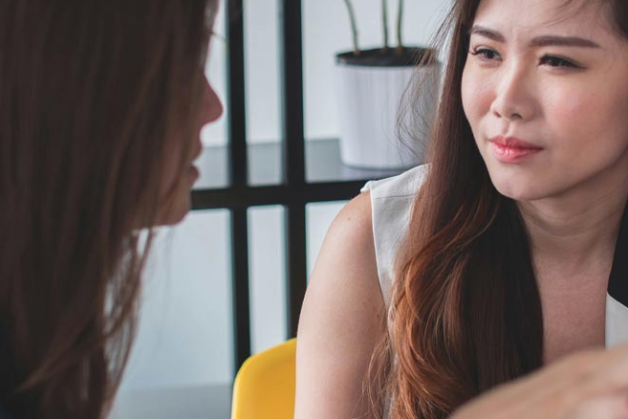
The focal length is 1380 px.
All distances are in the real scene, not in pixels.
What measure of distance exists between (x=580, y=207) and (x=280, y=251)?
122cm

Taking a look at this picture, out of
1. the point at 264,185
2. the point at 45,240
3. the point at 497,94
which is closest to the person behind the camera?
the point at 45,240

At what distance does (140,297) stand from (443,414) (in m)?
0.58

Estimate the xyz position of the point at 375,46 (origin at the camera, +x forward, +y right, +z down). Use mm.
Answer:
(2736, 122, -324)

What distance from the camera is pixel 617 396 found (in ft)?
2.47

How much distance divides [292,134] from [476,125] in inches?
31.1

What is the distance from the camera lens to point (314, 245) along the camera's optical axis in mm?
2830

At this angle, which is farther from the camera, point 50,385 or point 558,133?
point 558,133

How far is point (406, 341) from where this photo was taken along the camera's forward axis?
1573 mm

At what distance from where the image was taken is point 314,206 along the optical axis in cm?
283

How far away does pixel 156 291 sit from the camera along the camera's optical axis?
2.68m

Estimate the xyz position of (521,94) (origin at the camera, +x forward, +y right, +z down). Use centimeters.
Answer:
(154, 23, -13)

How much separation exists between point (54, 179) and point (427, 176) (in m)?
0.79

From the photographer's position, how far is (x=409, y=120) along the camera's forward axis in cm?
236

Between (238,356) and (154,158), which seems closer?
(154,158)

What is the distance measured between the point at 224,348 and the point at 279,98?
63 cm

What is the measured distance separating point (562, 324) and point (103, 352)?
781 mm

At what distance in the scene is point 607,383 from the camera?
29.9 inches

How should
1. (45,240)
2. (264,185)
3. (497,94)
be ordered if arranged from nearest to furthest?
(45,240), (497,94), (264,185)

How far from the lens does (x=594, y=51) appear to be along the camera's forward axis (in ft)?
5.17

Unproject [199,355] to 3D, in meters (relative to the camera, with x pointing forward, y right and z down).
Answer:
(2.83, -0.23, 0.30)

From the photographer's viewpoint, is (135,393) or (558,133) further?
(135,393)

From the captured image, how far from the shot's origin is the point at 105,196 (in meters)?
0.98
